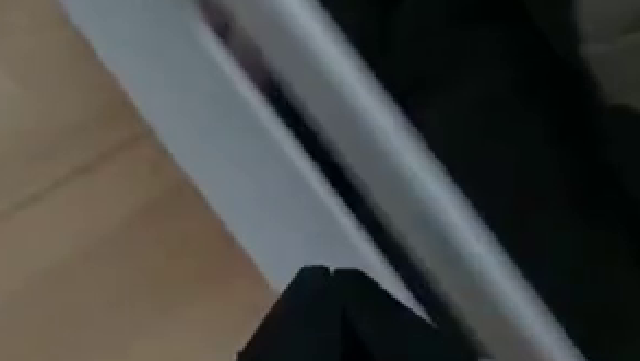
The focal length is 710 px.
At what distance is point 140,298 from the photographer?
0.27 metres

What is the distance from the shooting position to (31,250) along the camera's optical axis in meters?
0.27

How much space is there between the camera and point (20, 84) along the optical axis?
10.83 inches

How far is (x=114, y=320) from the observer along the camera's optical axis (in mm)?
270

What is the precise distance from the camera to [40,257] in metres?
0.27

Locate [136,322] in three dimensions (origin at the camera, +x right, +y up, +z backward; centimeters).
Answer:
(-7.2, -5.5, -27.1)

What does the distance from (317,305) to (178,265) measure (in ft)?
0.65

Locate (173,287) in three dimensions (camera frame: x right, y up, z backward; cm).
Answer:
(-5.9, -4.2, -27.8)

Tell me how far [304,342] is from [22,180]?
224 mm

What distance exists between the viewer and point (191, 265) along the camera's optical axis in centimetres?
28.1

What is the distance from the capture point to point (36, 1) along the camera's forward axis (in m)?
0.28

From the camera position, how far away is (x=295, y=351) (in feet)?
0.25

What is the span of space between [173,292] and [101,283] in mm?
28

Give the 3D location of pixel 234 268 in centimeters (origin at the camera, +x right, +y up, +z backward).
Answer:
(-3.5, -3.5, -28.4)

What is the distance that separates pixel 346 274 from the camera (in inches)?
4.04
